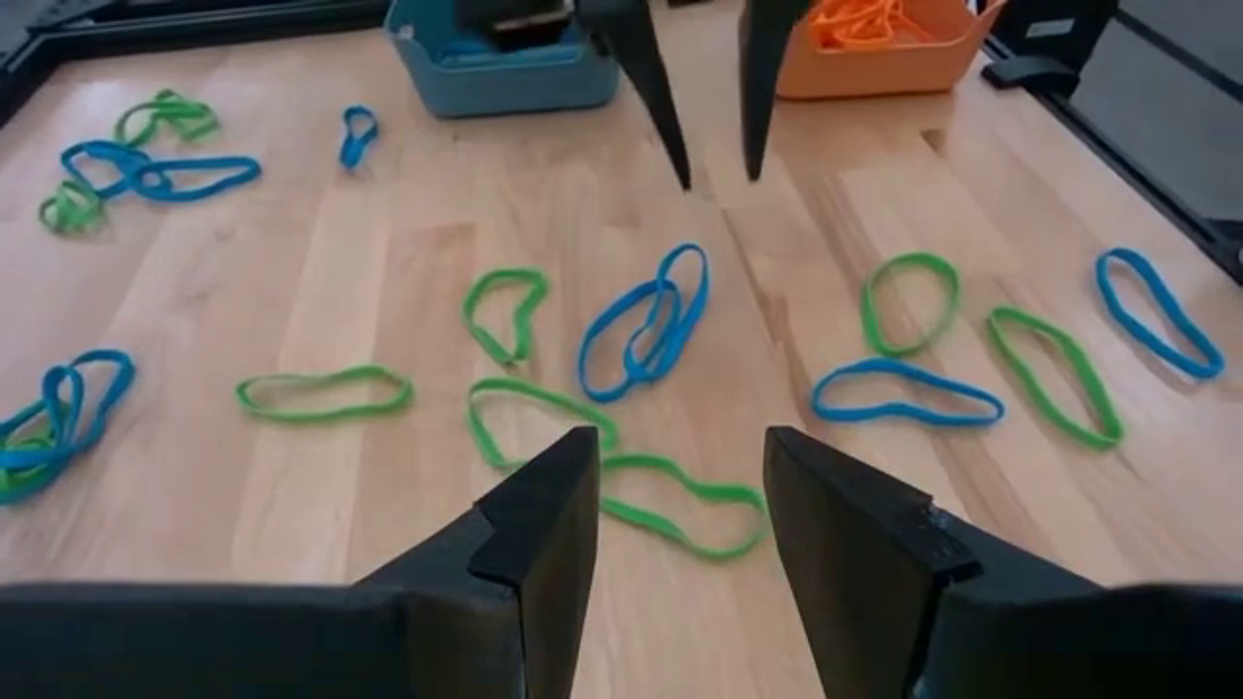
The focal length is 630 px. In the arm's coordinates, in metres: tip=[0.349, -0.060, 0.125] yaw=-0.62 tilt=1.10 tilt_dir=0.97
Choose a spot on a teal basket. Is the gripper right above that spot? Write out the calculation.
Teal basket: pixel (476, 80)
Going straight down, the gripper lands at: (675, 684)
Error right in the picture ≈ -0.112 m
Error up in the picture ≈ 0.344 m
Picture right, in the arm's axes = (cos(yaw), sin(yaw)) = (cos(-0.62), sin(-0.62)) = (0.814, -0.581)
Picture up, in the arm's axes = (-sin(yaw), cos(yaw)) = (0.581, 0.814)
Move = error right × picture right + error up × picture up = -0.112 × (0.814, -0.581) + 0.344 × (0.581, 0.814) = (0.109, 0.345) m
Goal = tip + move = (0.349, -0.060) + (0.109, 0.345) = (0.458, 0.285) m
Distance to move = √(0.109² + 0.345²) = 0.362 m
Lined up (within 0.02 m)? 0.362 ≥ 0.02, so no
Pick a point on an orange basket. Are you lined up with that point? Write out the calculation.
Orange basket: pixel (907, 51)
Going straight down, the gripper lands at: (675, 684)
Error right in the picture ≈ 0.162 m
Error up in the picture ≈ 0.346 m
Picture right, in the arm's axes = (cos(yaw), sin(yaw)) = (cos(-0.62), sin(-0.62)) = (0.814, -0.581)
Picture up, in the arm's axes = (-sin(yaw), cos(yaw)) = (0.581, 0.814)
Move = error right × picture right + error up × picture up = 0.162 × (0.814, -0.581) + 0.346 × (0.581, 0.814) = (0.333, 0.188) m
Goal = tip + move = (0.349, -0.060) + (0.333, 0.188) = (0.682, 0.128) m
Distance to move = √(0.333² + 0.188²) = 0.382 m
Lined up (within 0.02 m)? 0.382 ≥ 0.02, so no
